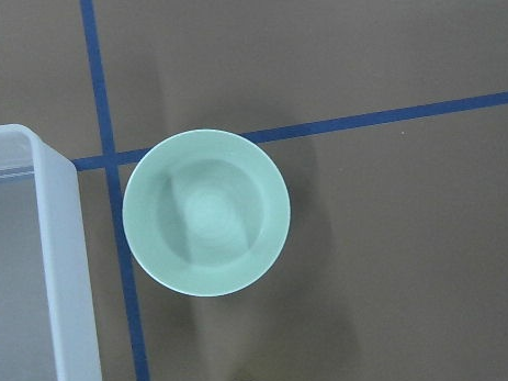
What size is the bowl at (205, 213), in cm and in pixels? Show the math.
Physical span: about 12.3 cm
Opposite edges: (206, 130), (206, 297)
Span in the image = 297 - 130 = 167 px
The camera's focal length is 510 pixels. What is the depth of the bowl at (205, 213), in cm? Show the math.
Distance = focal length * physical span / span in the image = 510 * 12.3 / 167 = 37.6 cm
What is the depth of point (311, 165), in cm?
41.5
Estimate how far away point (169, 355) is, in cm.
39.9
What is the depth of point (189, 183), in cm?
40.3
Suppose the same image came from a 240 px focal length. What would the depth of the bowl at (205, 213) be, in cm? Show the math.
Distance = focal length * physical span / span in the image = 240 * 12.3 / 167 = 17.7 cm
